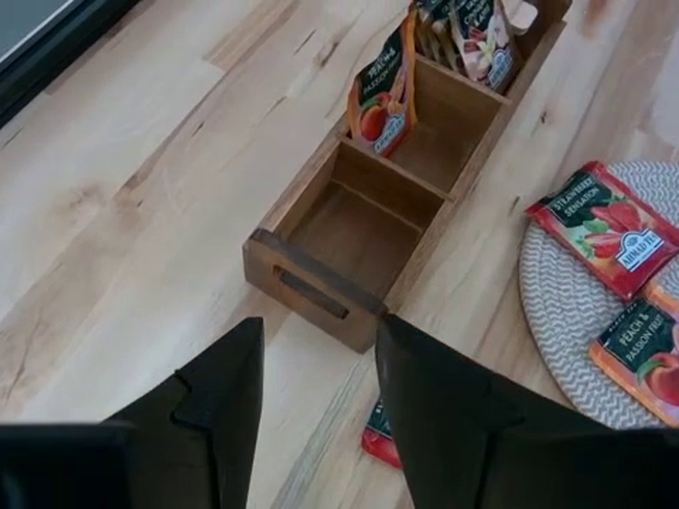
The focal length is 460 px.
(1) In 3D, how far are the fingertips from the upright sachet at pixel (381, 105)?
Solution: 7.3 inches.
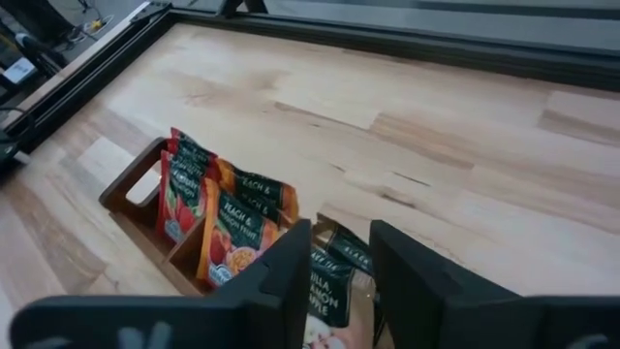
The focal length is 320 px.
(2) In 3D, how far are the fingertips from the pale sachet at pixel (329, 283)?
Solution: 1.9 inches.
